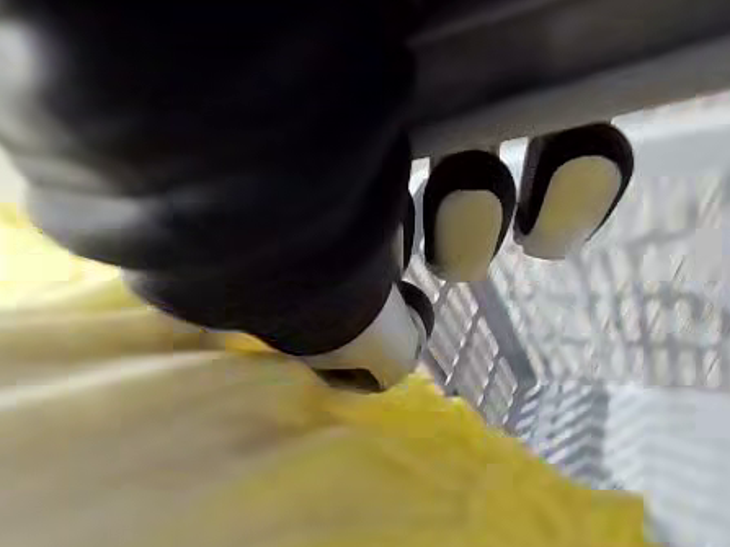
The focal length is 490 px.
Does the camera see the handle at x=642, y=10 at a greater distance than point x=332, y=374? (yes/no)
No.
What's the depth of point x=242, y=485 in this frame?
12.0 cm.
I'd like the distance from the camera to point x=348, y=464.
13.6 cm.
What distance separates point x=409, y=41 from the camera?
6.0 cm.
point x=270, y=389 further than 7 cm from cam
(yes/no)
Yes.
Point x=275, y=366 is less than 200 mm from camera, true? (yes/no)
Yes.
